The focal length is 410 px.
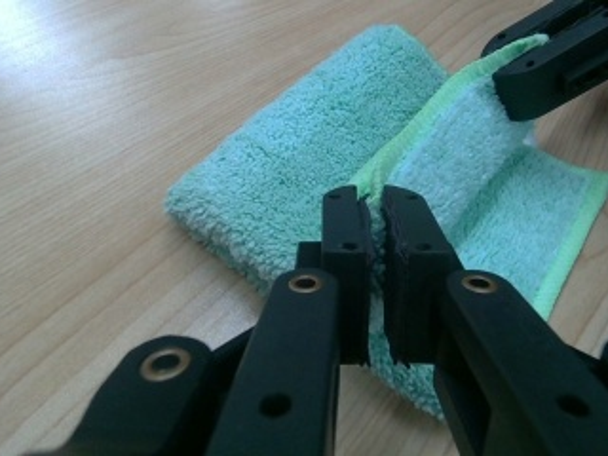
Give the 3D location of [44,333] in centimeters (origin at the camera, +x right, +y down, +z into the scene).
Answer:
(-8.3, 3.4, 14.0)

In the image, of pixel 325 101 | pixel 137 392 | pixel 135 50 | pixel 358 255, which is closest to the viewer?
pixel 137 392

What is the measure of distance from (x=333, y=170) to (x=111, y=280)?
0.09 meters

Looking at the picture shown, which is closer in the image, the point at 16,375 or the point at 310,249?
the point at 310,249

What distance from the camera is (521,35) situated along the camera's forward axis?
0.14 m

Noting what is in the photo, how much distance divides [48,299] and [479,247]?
15.2 centimetres

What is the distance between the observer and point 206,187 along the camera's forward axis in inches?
5.70

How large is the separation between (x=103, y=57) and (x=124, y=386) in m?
0.21

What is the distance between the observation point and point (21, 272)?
15.2 centimetres

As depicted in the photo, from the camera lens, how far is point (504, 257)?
0.478ft

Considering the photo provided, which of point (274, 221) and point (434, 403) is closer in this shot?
point (434, 403)

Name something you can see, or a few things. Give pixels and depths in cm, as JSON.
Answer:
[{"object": "towel", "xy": [434, 160], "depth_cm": 11.7}]

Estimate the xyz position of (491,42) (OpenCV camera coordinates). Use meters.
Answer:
(0.072, -0.071, 0.152)

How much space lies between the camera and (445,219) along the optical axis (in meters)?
0.12

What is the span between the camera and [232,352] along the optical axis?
7.2cm

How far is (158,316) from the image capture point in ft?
0.47

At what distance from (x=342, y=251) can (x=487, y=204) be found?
10.4cm

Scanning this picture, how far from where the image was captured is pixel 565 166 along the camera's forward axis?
172 mm
